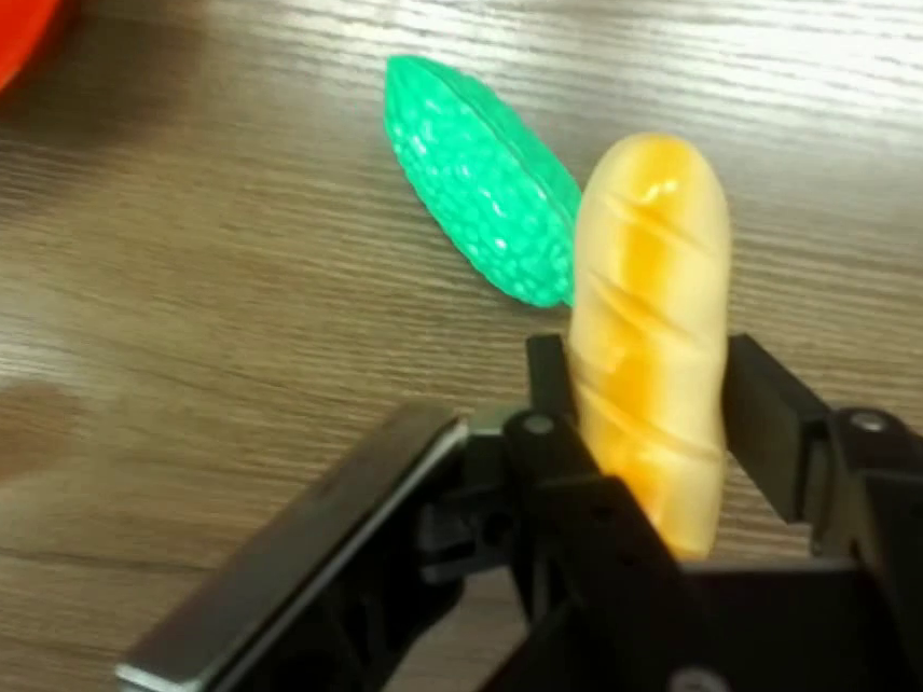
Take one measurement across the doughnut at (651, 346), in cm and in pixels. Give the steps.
Real size ~ 3.1 cm
Edges: (567, 343), (727, 347)
Size in the image = sqrt((727 - 567)**2 + (347 - 343)**2) = 160 px
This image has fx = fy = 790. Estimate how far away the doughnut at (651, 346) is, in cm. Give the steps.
Distance = focal length * real size / size in the image = 790 * 3.1 / 160 = 15.3 cm
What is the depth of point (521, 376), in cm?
27.9
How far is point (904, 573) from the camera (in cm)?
8.7
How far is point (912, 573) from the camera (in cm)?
8.7
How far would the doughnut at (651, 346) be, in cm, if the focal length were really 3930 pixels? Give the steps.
Distance = focal length * real size / size in the image = 3930 * 3.1 / 160 = 76.1 cm
